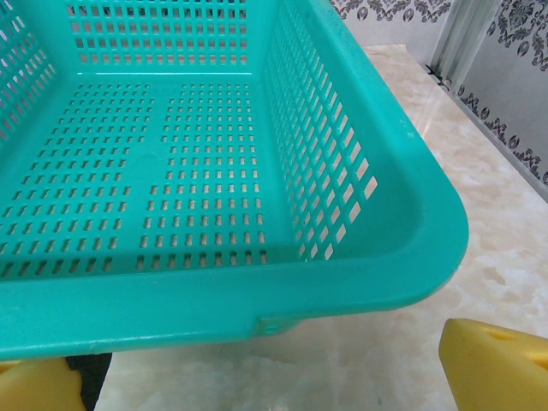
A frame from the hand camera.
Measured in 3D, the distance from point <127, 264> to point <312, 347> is 11.3 cm.
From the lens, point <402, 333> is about 17.8 cm away.
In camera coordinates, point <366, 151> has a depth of 12.9 cm.
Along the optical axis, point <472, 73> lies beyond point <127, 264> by 23.7 cm.
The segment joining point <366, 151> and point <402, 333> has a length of 10.6 cm.
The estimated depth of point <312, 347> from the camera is 17.0 cm.
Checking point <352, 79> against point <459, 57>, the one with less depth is point <352, 79>.
